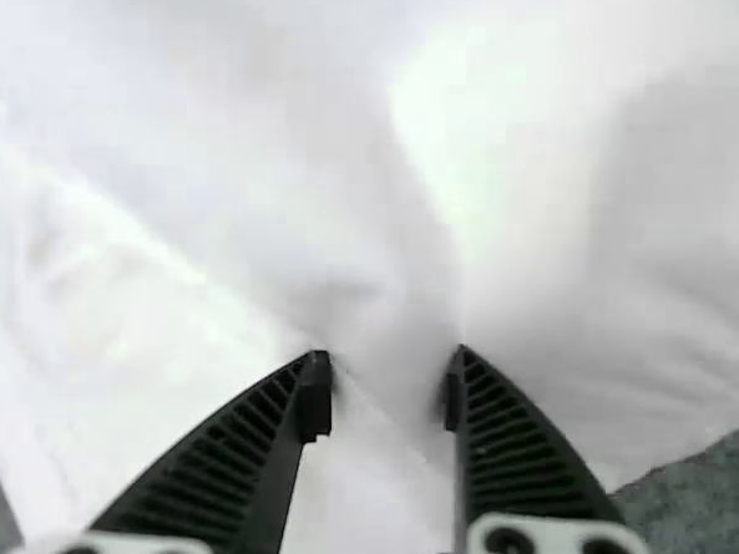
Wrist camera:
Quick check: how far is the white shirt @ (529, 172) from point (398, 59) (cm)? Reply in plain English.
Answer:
It's about 3.7 centimetres.
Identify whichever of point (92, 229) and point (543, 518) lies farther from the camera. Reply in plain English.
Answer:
Point (92, 229), I'd say.
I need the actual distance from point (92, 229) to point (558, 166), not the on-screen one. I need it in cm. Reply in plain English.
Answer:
Estimated: 11.1 centimetres.
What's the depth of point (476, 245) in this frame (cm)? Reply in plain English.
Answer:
The depth is 12.6 centimetres.
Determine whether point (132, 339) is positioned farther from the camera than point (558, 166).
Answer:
Yes.
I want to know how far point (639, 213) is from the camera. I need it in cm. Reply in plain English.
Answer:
It's about 12.3 centimetres away.
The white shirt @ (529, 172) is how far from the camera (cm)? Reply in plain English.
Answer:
It's roughly 12.2 centimetres from the lens.
